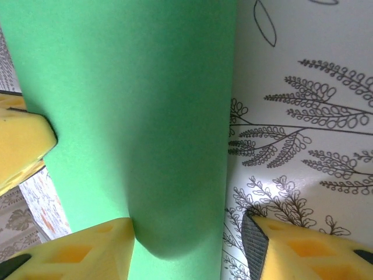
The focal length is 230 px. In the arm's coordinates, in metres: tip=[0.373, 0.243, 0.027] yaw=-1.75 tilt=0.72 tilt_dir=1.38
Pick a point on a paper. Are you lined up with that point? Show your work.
Paper: pixel (128, 117)
Spot straight below the gripper: (191, 226)
Error right in the image ≈ -0.019 m
Error up in the image ≈ 0.046 m
Image right, in the arm's axes = (cos(yaw), sin(yaw)) = (cos(-1.75), sin(-1.75)) = (-0.178, -0.984)
Image up, in the arm's axes = (-sin(yaw), cos(yaw)) = (0.984, -0.178)
Move = error right · image right + error up · image up = -0.019 · (-0.178, -0.984) + 0.046 · (0.984, -0.178) = (0.049, 0.011) m
Goal = tip + move = (0.373, 0.243) + (0.049, 0.011) = (0.422, 0.254) m
Distance to move = √(0.049² + 0.011²) = 0.050 m
Lined up (within 0.02 m)? 0.050 ≥ 0.02, so no
